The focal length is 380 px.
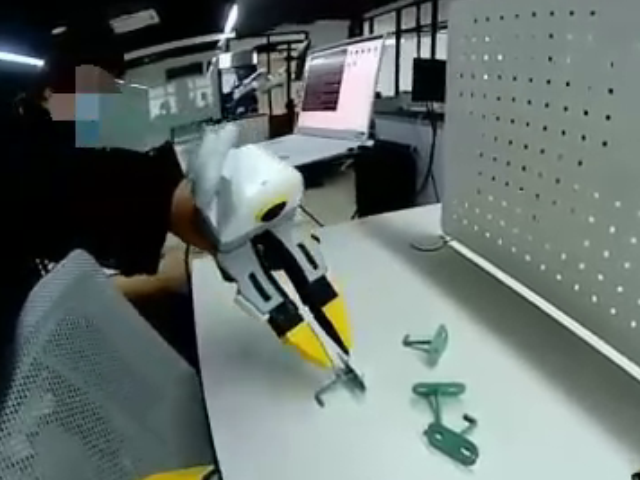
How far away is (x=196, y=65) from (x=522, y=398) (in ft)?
21.207

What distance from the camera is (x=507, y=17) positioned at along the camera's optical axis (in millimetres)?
346

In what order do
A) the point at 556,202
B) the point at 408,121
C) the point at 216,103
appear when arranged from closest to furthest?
the point at 556,202, the point at 408,121, the point at 216,103

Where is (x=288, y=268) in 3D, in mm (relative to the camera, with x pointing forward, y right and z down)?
(323, -27, 24)

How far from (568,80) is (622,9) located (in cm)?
9.7

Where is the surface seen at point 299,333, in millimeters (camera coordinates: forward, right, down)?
(297, -18, 73)

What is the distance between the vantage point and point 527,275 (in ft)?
1.312

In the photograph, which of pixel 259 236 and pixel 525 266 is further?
pixel 525 266

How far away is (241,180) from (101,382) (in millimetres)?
172

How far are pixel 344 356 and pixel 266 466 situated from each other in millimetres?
118

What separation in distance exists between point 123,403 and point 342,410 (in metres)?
0.179

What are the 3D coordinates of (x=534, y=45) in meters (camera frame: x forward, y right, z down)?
(0.319, 0.207, -0.217)

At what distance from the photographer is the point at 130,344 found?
0.290m

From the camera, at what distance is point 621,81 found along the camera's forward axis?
0.232 metres

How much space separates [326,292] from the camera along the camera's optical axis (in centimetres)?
31.6

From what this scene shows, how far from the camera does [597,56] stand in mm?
248

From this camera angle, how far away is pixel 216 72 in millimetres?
5568

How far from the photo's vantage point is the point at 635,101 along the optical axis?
0.732ft

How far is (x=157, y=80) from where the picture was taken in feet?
18.010

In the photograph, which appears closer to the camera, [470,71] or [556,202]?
[556,202]

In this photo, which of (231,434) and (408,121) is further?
(408,121)

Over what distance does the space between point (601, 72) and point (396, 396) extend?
0.348 metres

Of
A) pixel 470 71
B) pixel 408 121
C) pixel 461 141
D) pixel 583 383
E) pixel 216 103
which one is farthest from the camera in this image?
pixel 216 103
